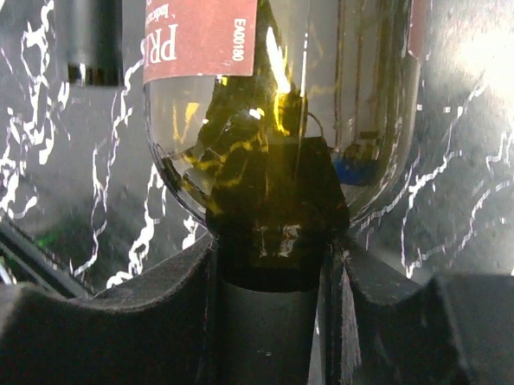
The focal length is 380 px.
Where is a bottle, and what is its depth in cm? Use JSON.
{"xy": [283, 48], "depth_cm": 8.2}
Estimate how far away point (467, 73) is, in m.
0.161
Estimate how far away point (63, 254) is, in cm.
29.3
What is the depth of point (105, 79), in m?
0.176
